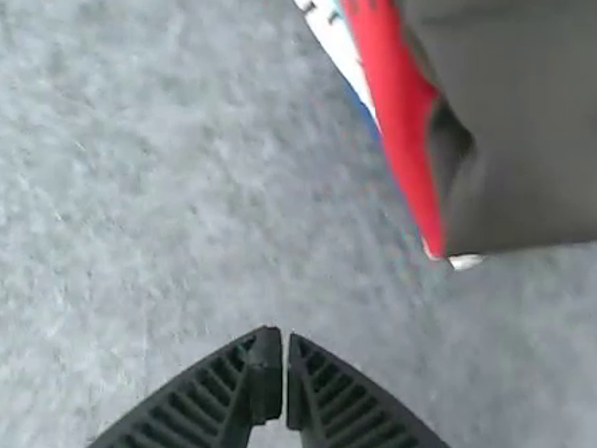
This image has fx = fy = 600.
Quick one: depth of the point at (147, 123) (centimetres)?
I'd say 25.7 centimetres.
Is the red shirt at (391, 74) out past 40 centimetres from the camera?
No.
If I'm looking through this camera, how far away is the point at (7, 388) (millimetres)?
Looks like 260 millimetres.
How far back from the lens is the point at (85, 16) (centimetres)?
26.2 centimetres from the camera.
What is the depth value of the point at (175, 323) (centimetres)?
The depth is 25.2 centimetres.
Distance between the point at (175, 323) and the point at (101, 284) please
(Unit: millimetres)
Just about 35 millimetres.
